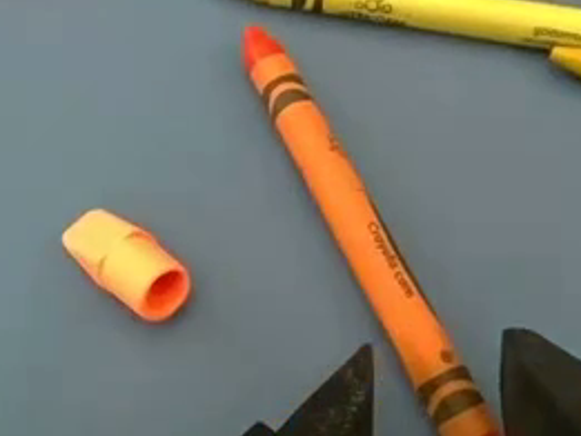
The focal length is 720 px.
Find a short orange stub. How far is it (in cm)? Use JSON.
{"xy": [127, 261], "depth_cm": 11.1}
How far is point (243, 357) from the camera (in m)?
0.114
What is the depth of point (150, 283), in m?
0.109
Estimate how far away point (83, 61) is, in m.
0.137
